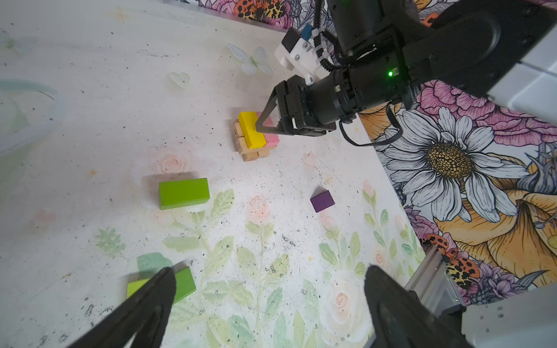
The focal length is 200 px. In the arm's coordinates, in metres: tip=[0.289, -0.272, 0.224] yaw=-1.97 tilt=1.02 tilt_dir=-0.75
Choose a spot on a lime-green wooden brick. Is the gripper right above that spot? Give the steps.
Lime-green wooden brick: pixel (183, 193)
Spot straight below the gripper: (194, 275)
Gap right in the picture ≈ -0.031 m
Gap up in the picture ≈ 0.091 m
Picture right, in the arm's axes = (cos(yaw), sin(yaw)) = (cos(-1.97), sin(-1.97)) = (-0.389, -0.921)
Picture up, in the arm's axes = (-sin(yaw), cos(yaw)) = (0.921, -0.389)
Move = gap right × picture right + gap up × picture up = -0.031 × (-0.389, -0.921) + 0.091 × (0.921, -0.389) = (0.096, -0.007) m
New position = tip + move = (0.289, -0.272) + (0.096, -0.007) = (0.385, -0.279) m
Distance to move = √(0.096² + (-0.007)²) = 0.096 m
Lined up (within 0.02 m)? 0.096 ≥ 0.02, so no
